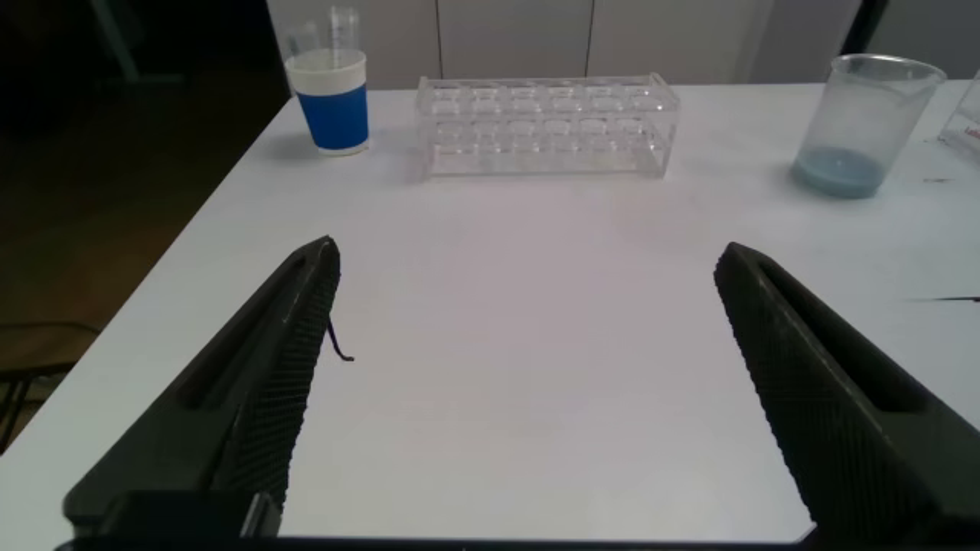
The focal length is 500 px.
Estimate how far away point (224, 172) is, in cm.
204.1
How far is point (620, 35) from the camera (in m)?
1.237
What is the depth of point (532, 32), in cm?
128.6
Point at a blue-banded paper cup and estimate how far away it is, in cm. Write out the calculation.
Location: (328, 71)
Edge pixels: (325, 49), (329, 153)
Size in pixels = √((329 − 325)² + (153 − 49)²) = 104 px
Real size ≈ 10.1 cm
Depth = focal length × real size ÷ size in pixels = 500 × 10.1 ÷ 104 = 48.6 cm
